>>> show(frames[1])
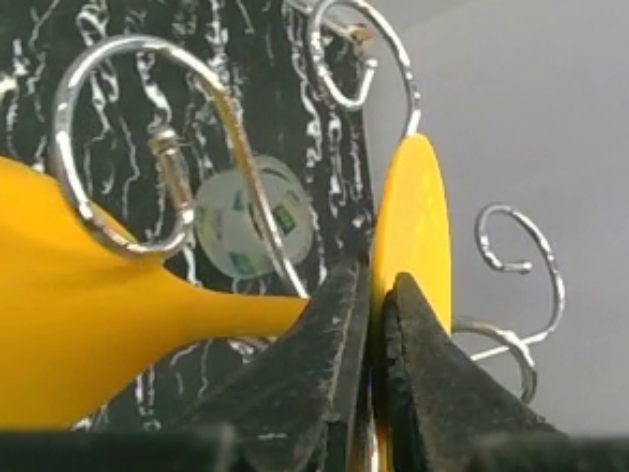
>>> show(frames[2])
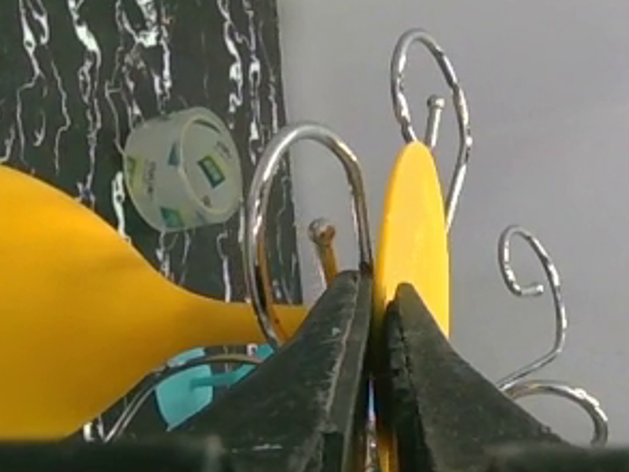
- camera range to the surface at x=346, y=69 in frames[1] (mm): 958
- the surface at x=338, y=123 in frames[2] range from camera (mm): 950
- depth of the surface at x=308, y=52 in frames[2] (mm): 982
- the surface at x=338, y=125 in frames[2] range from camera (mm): 950
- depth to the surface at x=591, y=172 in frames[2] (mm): 812
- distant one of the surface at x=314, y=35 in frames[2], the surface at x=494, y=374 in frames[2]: surface at x=314, y=35 in frames[2]
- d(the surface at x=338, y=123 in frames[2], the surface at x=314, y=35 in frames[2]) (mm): 117
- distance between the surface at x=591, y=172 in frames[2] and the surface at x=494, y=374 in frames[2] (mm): 222
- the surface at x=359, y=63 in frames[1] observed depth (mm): 985
